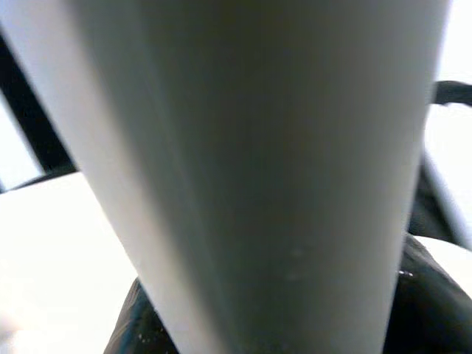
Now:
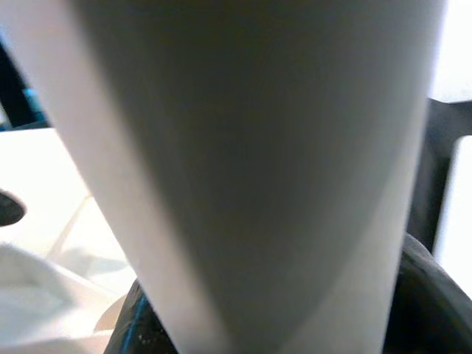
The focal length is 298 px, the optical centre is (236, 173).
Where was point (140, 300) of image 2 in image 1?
on the gripper
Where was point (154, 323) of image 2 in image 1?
on the gripper
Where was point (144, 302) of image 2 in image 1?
on the gripper
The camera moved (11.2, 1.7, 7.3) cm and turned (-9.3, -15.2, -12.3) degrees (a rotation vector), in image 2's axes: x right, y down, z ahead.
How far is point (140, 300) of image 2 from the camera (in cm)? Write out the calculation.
In image 1: it moves with the camera, so can't triangulate
Estimated depth ≈ 6.5 cm
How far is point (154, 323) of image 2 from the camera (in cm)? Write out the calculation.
In image 1: it moves with the camera, so can't triangulate
Estimated depth ≈ 6.2 cm
